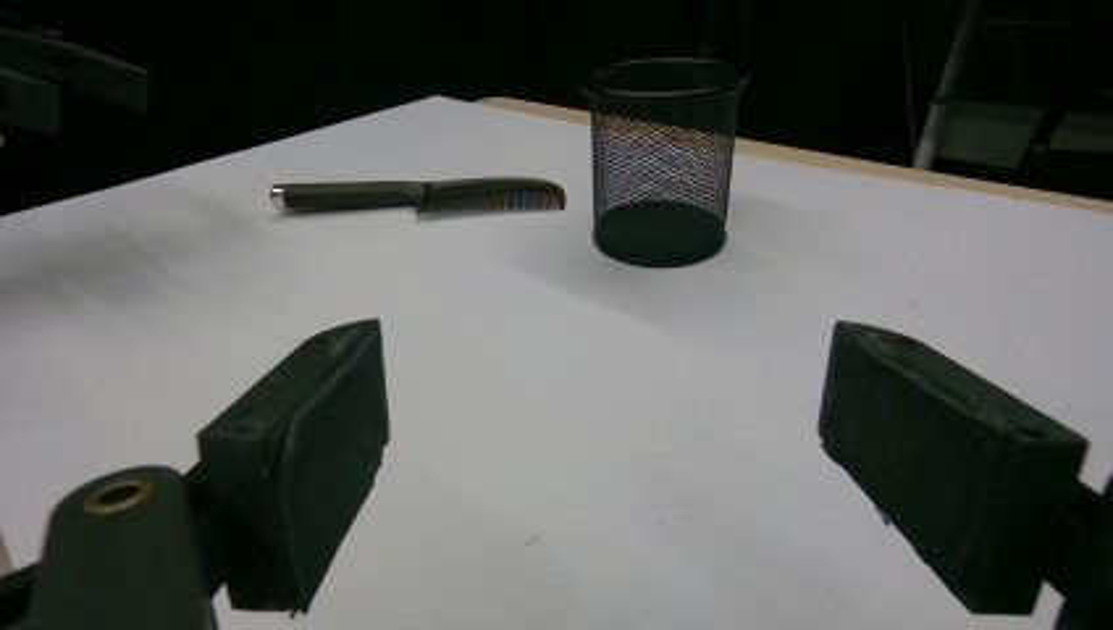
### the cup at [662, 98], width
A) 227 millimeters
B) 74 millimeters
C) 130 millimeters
B)

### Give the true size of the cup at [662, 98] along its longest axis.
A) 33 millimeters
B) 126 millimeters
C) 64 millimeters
B)

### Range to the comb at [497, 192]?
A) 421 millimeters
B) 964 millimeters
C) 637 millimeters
A)

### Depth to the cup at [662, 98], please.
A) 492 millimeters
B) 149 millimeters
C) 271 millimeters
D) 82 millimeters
C)

